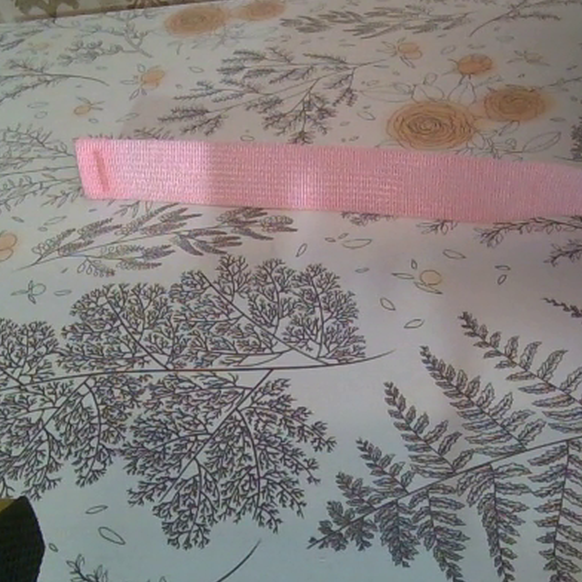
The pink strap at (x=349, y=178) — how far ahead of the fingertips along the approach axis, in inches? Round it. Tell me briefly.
The axial distance from the jaws to the pink strap at (x=349, y=178) is 6 in.
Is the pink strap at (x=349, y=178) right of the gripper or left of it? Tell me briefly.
In this image, the pink strap at (x=349, y=178) sits on the gripper's right.
